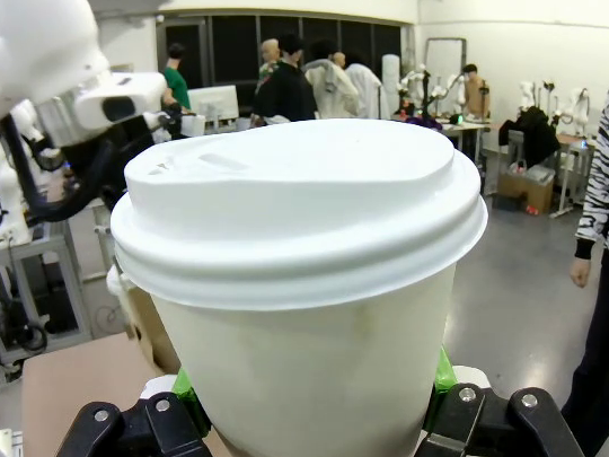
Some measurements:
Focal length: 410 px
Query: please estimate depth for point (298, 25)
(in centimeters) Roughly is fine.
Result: 693
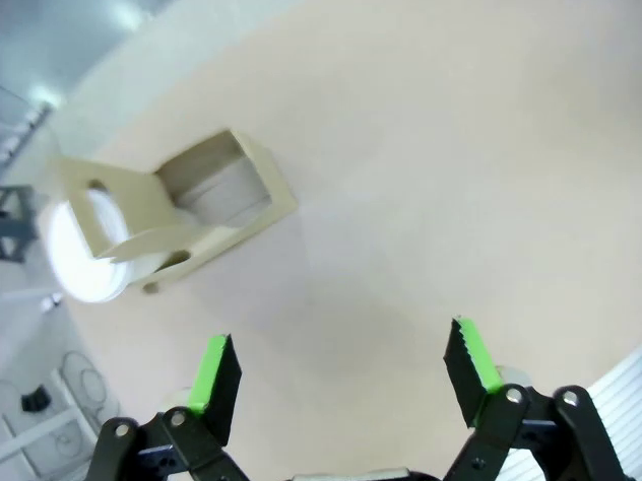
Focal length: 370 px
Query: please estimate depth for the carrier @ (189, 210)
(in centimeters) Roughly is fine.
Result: 42
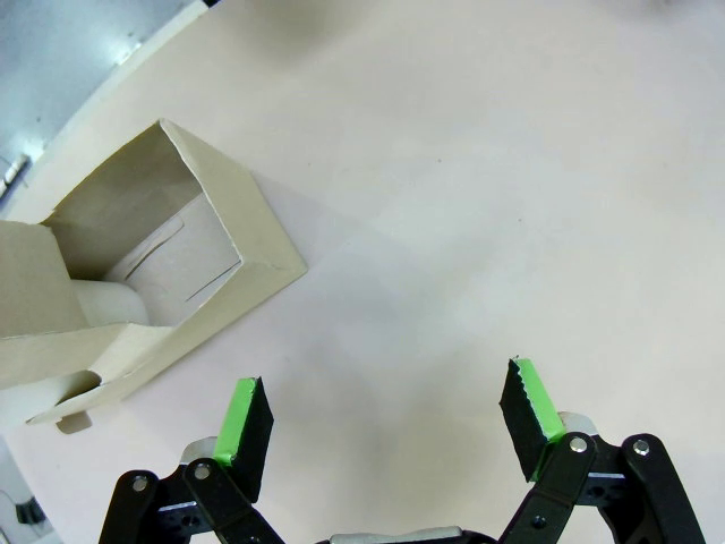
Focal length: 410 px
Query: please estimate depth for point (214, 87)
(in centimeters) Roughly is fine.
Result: 26
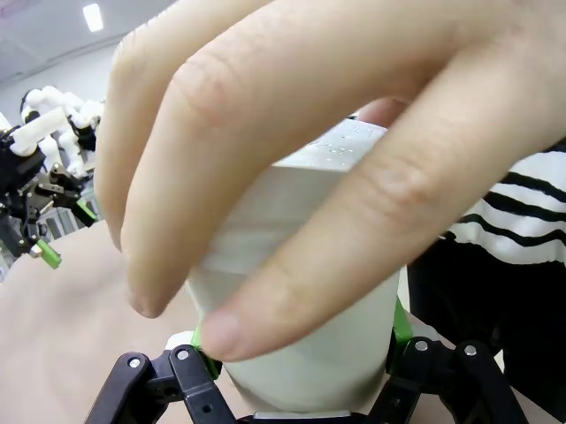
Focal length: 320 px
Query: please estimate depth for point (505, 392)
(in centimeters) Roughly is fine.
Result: 7
